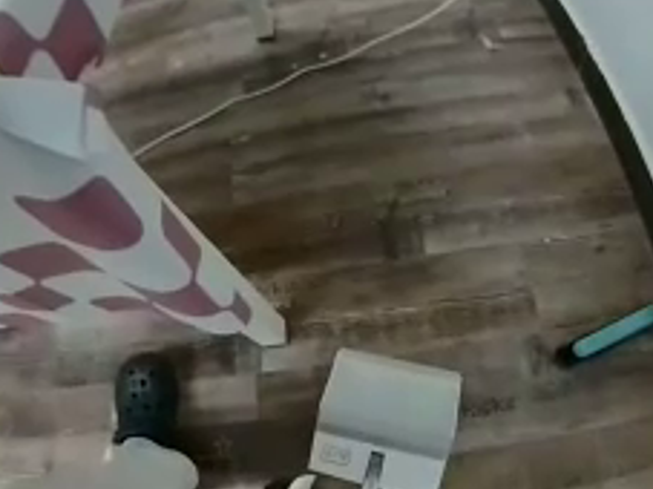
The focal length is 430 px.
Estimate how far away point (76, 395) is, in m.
0.907
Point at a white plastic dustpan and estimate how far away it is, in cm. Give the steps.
Position in the image: (384, 407)
Endpoints: (321, 406), (452, 439)
Apparent span = √((452 − 321)² + (439 − 406)²) = 135 px
Physical span ≈ 23.3 cm
Distance = focal length × physical span ÷ apparent span = 430 × 23.3 ÷ 135 = 74.2 cm
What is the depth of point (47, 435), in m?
0.888
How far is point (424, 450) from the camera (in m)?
0.707
